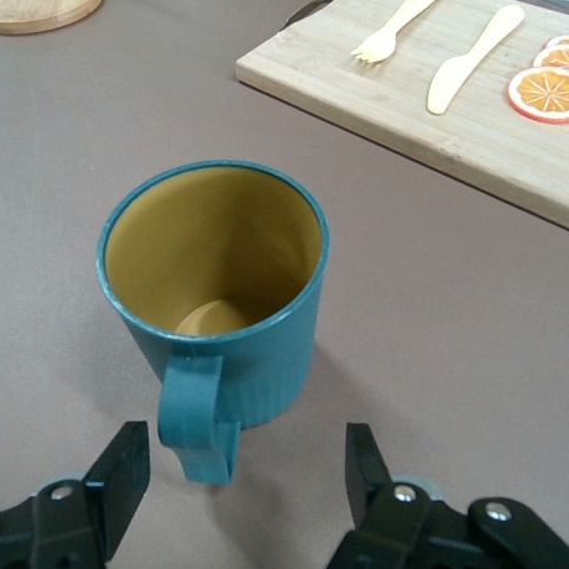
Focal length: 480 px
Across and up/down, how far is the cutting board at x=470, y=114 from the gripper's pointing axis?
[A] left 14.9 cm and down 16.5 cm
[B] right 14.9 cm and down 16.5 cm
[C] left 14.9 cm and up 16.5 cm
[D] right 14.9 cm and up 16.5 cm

D

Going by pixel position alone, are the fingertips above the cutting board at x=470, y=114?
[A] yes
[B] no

B

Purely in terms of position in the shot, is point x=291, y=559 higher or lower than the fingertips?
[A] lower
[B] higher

A

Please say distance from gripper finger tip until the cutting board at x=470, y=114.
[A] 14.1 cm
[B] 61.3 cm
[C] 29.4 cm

C

